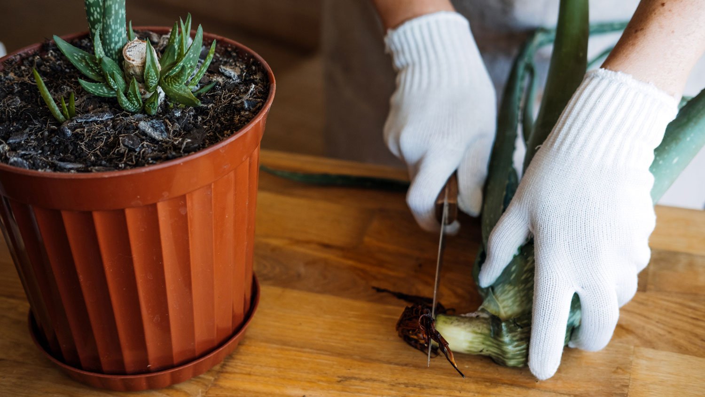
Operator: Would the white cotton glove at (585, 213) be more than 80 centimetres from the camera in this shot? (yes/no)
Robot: no
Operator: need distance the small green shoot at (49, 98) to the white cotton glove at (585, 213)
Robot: The distance of the small green shoot at (49, 98) from the white cotton glove at (585, 213) is about 35.1 centimetres.
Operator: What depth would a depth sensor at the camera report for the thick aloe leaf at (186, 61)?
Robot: Along the camera's viewing axis, the thick aloe leaf at (186, 61) is 54.1 centimetres out.
